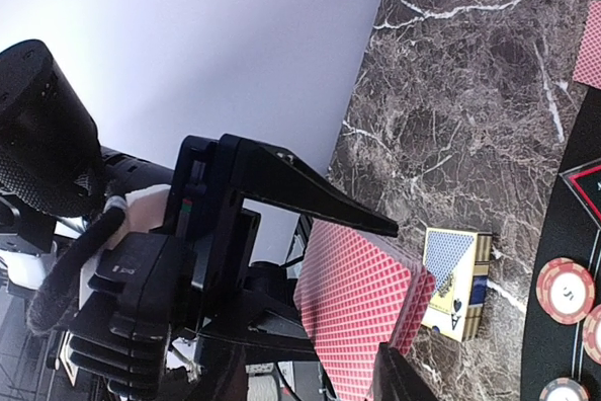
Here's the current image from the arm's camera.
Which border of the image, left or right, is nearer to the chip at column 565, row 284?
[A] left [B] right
B
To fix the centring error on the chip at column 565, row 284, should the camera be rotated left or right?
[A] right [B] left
A
